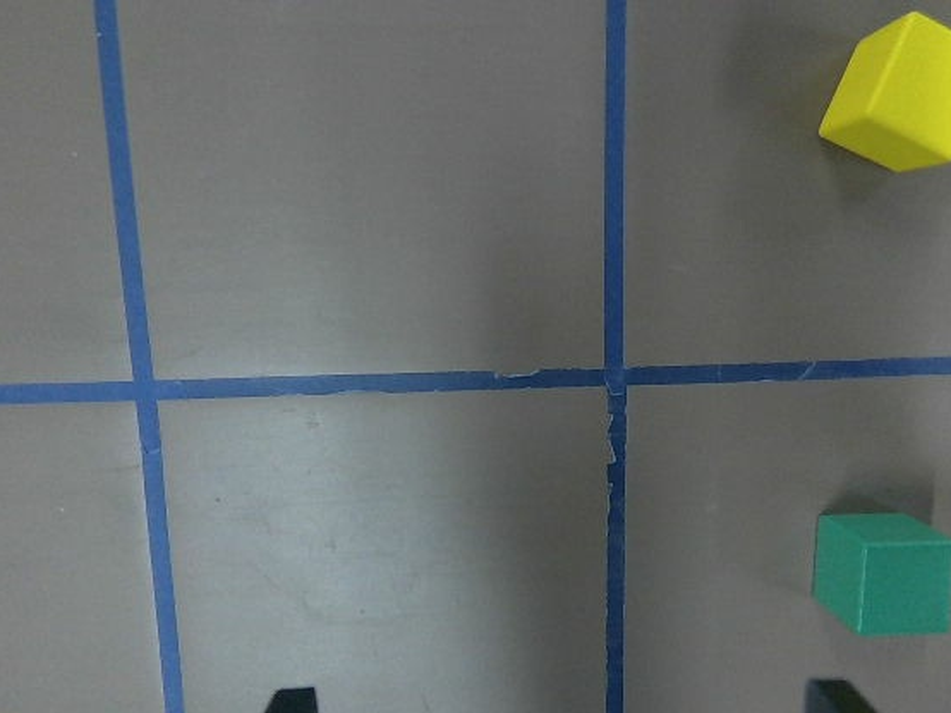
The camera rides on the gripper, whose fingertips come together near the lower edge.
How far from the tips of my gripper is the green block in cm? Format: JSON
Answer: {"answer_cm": 29.7}
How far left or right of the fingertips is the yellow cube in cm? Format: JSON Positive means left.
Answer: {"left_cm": -17.3}
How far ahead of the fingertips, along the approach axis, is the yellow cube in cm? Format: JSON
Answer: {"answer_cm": 21.7}
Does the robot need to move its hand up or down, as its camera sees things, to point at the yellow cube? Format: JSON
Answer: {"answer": "up"}
